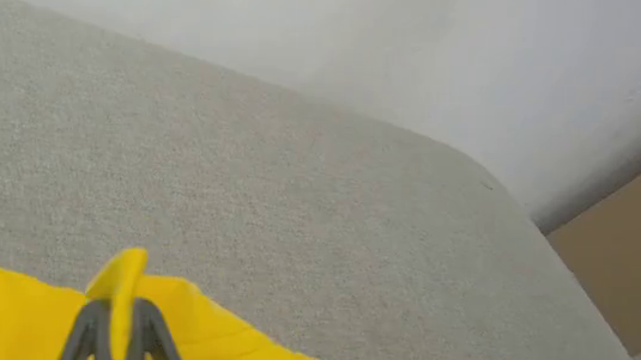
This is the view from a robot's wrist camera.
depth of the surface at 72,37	35.4 cm
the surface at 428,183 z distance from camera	49.5 cm
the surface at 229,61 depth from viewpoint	67.4 cm
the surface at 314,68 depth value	74.0 cm
